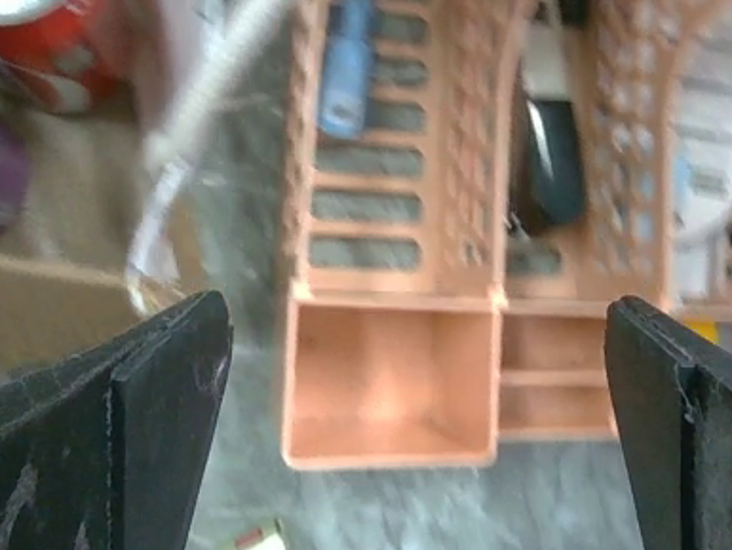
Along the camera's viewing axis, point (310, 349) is 37.5 cm out.
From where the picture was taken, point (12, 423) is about 8.3 cm away.
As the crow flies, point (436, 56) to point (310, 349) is 16.4 cm.
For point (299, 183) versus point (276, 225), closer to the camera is point (299, 183).
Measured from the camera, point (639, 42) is 34.3 cm away.
